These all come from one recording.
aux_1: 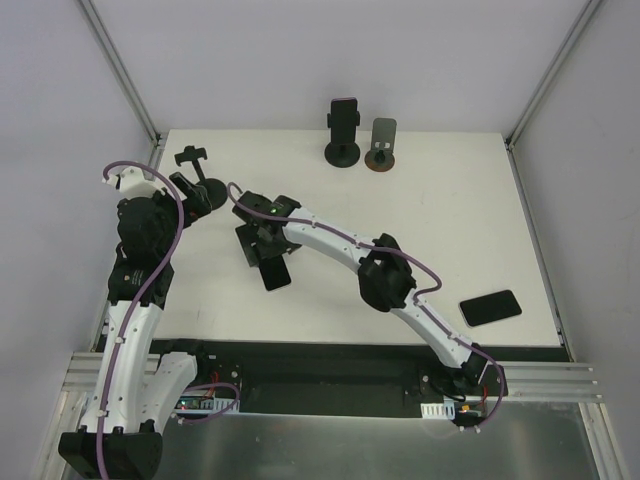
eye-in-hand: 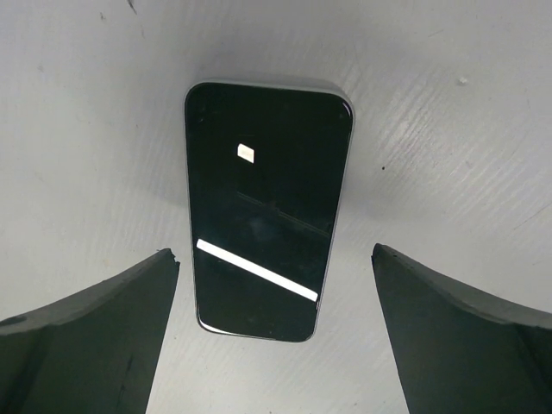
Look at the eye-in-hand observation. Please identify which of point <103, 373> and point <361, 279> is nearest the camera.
point <103, 373>
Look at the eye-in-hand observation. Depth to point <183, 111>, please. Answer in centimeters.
14.8
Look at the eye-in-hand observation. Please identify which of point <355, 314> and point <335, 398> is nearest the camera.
point <355, 314>
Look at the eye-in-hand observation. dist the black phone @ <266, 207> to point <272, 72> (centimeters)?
6.1
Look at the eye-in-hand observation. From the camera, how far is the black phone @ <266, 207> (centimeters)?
16.3
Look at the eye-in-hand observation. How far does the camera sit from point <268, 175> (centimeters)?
15.6
